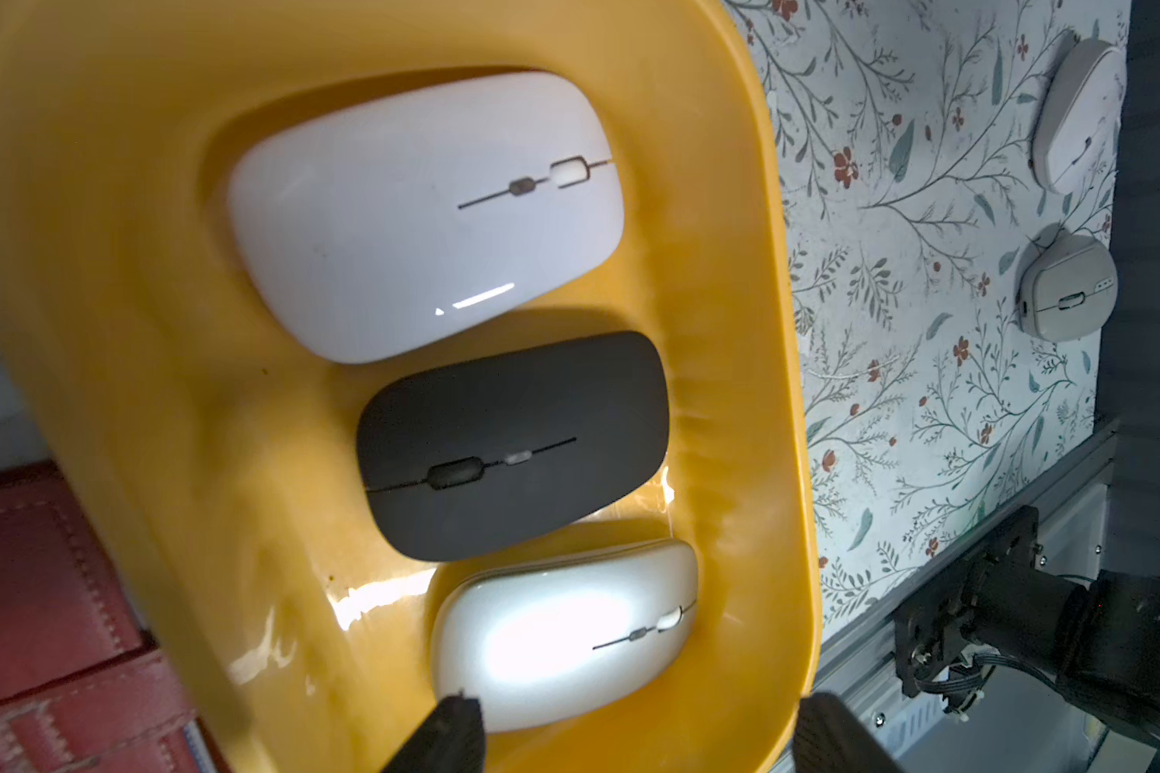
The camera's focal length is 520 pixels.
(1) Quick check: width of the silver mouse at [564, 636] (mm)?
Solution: Around 56 mm, I'd say.
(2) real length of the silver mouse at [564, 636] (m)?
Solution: Best guess, 0.104 m.
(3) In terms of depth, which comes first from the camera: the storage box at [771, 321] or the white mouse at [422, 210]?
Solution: Closer: the white mouse
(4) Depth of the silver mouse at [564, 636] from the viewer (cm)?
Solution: Depth: 17.9 cm.
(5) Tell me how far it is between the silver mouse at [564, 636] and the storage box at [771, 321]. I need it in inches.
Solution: ~4.7 in
